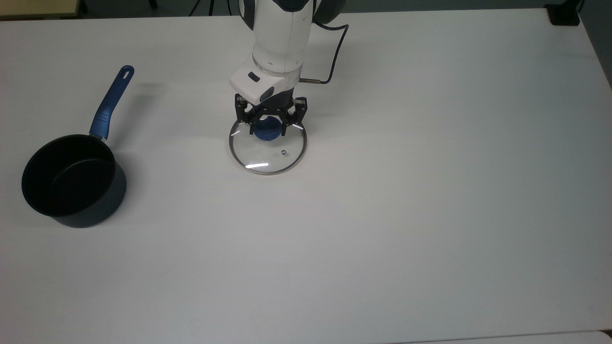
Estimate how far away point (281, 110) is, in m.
0.82
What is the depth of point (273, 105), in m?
0.78
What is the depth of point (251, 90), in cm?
69.5
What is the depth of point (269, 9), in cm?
60.5
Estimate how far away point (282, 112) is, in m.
0.82
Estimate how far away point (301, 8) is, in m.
0.60
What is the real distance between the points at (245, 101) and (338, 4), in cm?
24.6
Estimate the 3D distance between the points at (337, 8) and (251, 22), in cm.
14.8
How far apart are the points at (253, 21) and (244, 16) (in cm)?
2.0
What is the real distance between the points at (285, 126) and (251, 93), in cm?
19.7
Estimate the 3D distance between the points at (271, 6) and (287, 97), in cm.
19.4
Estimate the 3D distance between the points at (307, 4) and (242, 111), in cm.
27.8
